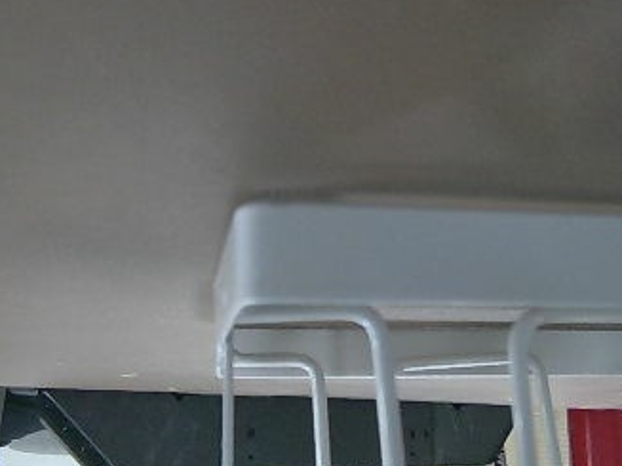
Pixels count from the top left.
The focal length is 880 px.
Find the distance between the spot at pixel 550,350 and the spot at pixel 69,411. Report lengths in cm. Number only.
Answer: 28.9
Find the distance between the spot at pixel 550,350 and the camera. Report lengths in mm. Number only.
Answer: 260
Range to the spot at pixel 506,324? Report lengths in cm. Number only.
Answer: 25.1
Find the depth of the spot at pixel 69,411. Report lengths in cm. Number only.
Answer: 46.4
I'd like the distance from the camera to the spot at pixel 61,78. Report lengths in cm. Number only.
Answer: 8.9
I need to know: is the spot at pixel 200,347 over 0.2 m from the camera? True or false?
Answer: true
